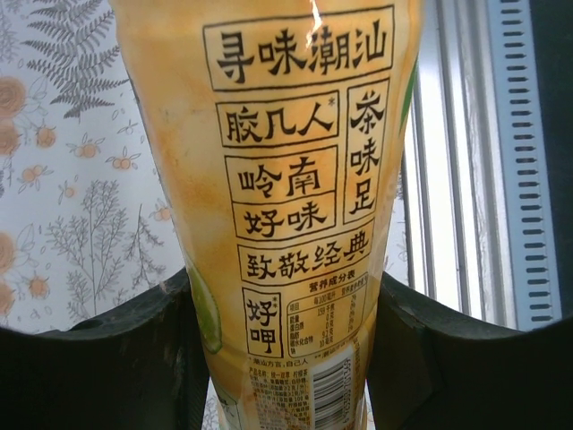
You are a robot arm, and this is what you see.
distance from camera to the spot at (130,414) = 2.7 inches
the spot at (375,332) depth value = 3.9 inches
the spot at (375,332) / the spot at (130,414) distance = 2.5 inches
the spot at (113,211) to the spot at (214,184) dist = 11.7 inches
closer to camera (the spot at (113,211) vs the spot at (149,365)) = the spot at (149,365)
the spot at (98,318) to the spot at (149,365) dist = 0.6 inches
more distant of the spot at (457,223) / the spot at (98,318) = the spot at (457,223)
